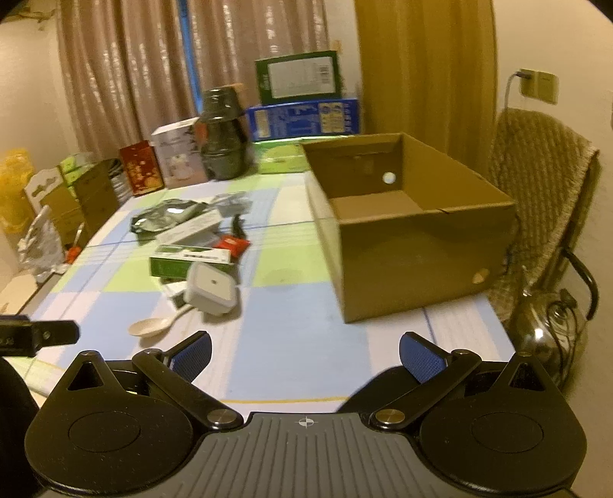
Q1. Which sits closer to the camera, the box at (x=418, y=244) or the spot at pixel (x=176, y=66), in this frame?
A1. The box at (x=418, y=244)

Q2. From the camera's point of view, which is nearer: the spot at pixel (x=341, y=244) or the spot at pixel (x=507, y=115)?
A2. The spot at pixel (x=341, y=244)

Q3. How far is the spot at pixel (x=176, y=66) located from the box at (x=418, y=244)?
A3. 177.4 centimeters

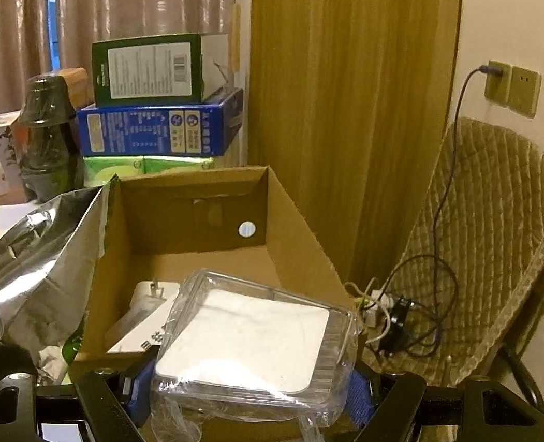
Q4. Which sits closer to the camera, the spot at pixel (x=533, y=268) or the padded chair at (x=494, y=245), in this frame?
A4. The spot at pixel (x=533, y=268)

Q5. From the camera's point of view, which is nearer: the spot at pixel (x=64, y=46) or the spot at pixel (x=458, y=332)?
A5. The spot at pixel (x=458, y=332)

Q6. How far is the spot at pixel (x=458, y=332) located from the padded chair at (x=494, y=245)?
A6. 19.1 centimeters

